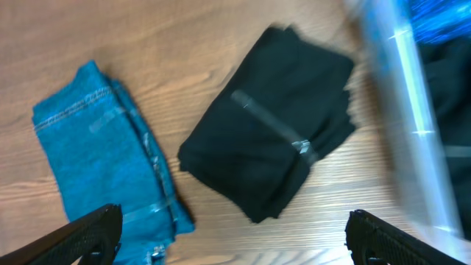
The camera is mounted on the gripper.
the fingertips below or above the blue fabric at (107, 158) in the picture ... below
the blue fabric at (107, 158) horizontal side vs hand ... left
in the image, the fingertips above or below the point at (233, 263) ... above
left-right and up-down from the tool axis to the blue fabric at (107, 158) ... 19.3 cm to the left, 11.9 cm down
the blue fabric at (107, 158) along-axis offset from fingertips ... 23.2 cm
